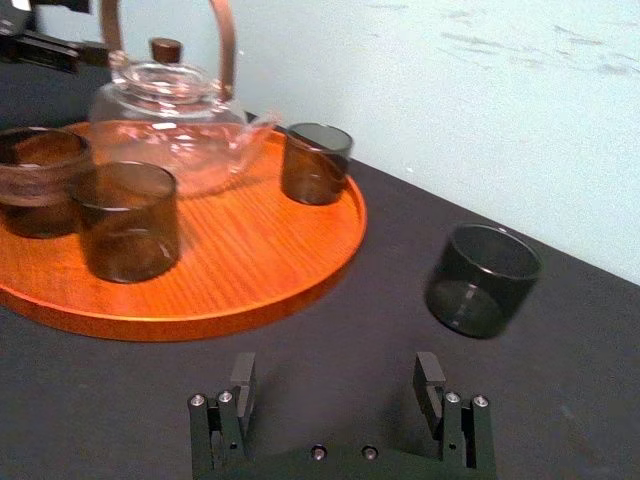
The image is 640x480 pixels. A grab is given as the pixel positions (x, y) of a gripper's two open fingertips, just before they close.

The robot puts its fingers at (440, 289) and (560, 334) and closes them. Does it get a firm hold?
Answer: No

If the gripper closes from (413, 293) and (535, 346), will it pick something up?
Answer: No

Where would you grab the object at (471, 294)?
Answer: [[426, 253], [540, 307]]

